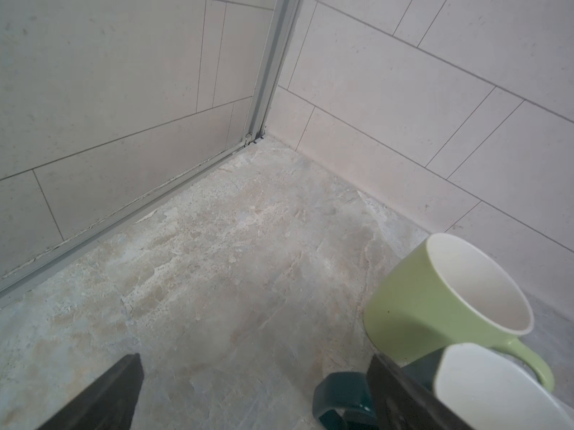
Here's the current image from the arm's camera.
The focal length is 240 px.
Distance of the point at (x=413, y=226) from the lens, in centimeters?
around 43.7cm

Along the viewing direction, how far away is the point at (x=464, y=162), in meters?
around 0.440m

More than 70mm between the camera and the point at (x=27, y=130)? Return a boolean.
true

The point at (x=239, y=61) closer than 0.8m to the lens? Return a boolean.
true

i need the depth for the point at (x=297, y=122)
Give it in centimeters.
around 49.4cm

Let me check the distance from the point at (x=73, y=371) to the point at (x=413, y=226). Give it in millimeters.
around 469mm

